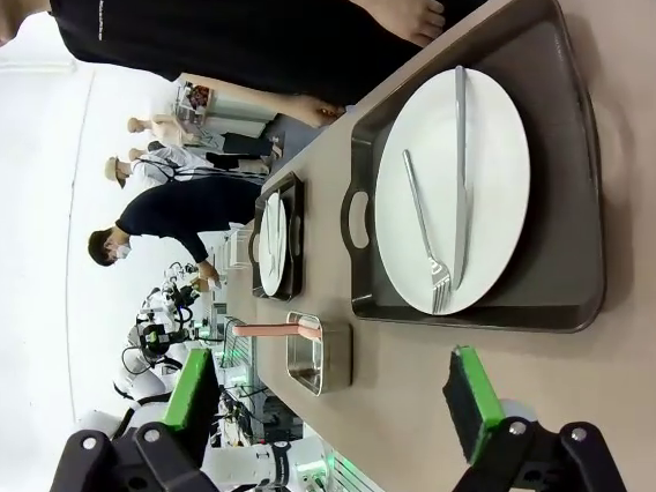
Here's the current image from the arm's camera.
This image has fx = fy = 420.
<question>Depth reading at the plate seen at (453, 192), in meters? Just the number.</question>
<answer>0.43</answer>
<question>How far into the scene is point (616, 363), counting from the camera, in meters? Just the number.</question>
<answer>0.25</answer>
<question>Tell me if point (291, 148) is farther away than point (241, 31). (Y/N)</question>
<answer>Y</answer>
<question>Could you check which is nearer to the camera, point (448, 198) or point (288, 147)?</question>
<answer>point (448, 198)</answer>
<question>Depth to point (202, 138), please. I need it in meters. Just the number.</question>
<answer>4.42</answer>
